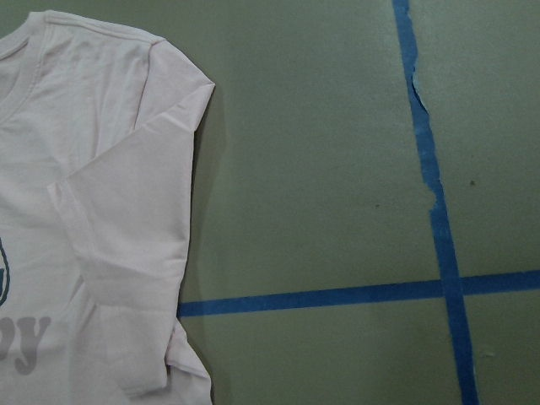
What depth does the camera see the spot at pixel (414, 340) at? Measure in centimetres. ~22.4 centimetres
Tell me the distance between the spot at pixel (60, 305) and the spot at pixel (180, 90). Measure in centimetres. ~19.0 centimetres
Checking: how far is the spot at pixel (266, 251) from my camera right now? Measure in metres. ~0.259 metres
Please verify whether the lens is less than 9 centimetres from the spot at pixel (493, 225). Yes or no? No
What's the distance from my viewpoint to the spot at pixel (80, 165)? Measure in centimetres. ~31.8 centimetres
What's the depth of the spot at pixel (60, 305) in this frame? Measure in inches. ~11.8 inches
